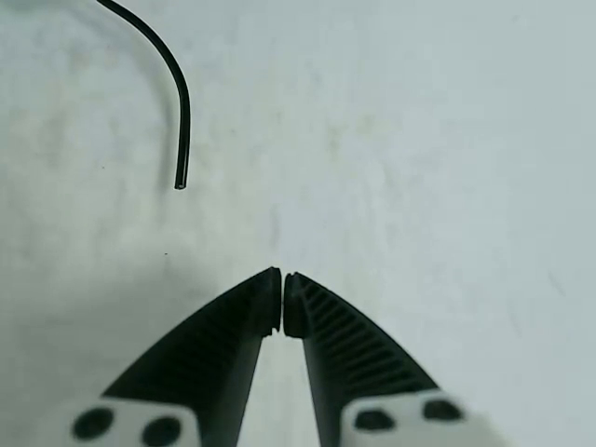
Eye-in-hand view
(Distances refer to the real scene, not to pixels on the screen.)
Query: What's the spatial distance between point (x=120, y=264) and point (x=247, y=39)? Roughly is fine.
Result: 13 centimetres.
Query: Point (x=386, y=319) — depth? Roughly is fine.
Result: 19 centimetres.
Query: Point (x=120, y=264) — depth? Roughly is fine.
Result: 18 centimetres.
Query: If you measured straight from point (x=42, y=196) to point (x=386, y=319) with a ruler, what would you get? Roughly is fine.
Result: 16 centimetres.
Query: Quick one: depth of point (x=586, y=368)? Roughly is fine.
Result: 19 centimetres.
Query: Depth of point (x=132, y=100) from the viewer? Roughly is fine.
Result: 20 centimetres.
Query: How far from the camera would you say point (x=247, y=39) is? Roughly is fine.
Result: 22 centimetres.
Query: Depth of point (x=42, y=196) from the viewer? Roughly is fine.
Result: 18 centimetres.
